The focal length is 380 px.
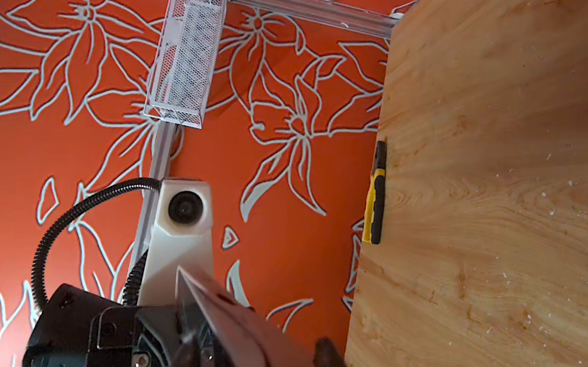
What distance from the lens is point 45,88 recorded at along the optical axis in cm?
71.5

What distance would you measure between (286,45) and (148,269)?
0.667 meters

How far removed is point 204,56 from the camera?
672 mm

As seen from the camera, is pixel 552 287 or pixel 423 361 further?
pixel 423 361

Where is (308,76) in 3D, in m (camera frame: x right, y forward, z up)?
(0.028, 0.815, 0.222)

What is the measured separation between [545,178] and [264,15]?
0.628 meters

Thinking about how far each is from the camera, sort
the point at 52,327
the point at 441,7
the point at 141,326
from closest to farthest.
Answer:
the point at 141,326, the point at 52,327, the point at 441,7

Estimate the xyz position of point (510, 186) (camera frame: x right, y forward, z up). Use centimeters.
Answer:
(21.1, 40.1, 0.0)

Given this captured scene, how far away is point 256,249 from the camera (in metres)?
0.786

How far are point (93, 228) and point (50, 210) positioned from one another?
0.091m

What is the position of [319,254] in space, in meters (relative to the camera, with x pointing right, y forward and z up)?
(0.047, 0.808, -0.132)

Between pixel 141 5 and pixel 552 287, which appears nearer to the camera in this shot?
pixel 552 287

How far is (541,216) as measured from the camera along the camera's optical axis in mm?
361

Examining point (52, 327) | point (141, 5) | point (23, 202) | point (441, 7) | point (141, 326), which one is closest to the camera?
point (141, 326)

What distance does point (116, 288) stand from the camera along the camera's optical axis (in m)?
0.731

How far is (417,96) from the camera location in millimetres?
633

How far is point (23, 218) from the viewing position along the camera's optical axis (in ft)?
2.310

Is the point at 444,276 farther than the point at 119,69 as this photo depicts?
No

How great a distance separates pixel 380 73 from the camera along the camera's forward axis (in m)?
0.843

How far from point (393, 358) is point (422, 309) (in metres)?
0.099

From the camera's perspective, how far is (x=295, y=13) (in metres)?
0.808

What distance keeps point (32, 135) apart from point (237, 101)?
1.370 feet

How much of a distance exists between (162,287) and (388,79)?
0.650 meters
